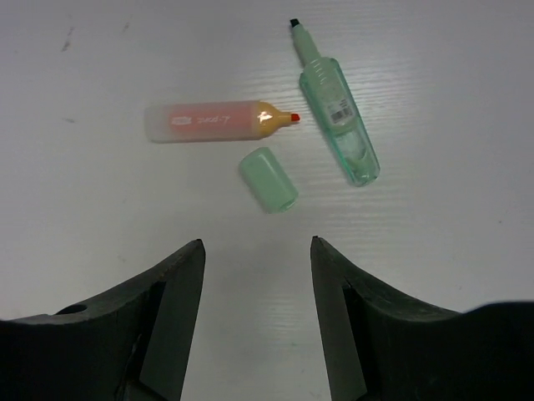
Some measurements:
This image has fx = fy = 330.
Determine whether the pale green marker at (323, 83) is positioned to the right of the gripper in the frame. Write 1 for yes and 0 for no.
=> 1
What's the left-right separation from the fingertips to the orange highlighter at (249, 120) in cm? Just the number. Positive means left.
=> 0.7
How far does the TCP still need to travel forward to reach the level of the pale green marker at (323, 83) in cm? Just the number.
=> 11.2
